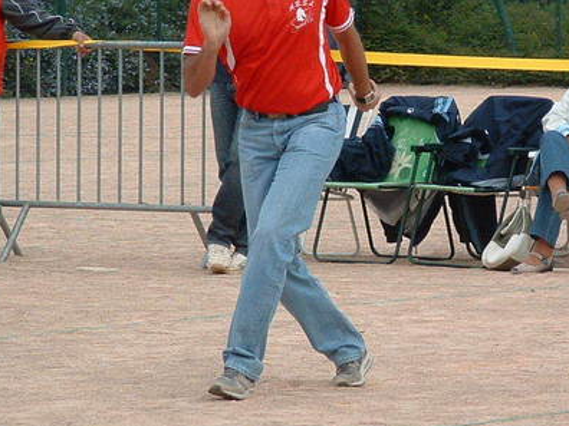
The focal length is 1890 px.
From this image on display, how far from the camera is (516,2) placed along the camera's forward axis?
2759cm

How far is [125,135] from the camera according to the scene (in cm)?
1991

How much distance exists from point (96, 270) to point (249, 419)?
15.1 feet

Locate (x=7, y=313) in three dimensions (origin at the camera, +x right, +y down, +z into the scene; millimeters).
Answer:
(-1342, 488, 9305)

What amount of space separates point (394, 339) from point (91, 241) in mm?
4628

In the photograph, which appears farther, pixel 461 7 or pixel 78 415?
pixel 461 7

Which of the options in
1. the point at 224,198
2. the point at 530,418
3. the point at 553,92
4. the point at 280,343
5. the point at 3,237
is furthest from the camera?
the point at 553,92

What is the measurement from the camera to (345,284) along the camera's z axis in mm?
10246

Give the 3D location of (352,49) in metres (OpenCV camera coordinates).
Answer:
(0.25, -0.61, 7.05)

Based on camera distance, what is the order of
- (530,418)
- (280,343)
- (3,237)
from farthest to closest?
(3,237)
(280,343)
(530,418)

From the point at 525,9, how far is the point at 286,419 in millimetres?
21469

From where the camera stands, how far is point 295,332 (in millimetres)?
8607

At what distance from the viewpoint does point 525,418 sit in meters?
6.49

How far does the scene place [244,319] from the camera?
6.89 meters

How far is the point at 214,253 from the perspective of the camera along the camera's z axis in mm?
10754

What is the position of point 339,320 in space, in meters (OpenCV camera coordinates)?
(0.21, 0.41, 7.16)

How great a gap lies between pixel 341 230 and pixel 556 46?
1480 cm

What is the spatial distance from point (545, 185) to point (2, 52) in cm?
328

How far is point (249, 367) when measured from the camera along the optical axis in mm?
6915

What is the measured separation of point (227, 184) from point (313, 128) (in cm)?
372

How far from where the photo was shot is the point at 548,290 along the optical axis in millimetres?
9864

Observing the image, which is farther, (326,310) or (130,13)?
(130,13)

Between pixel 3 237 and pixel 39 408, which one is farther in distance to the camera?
pixel 3 237
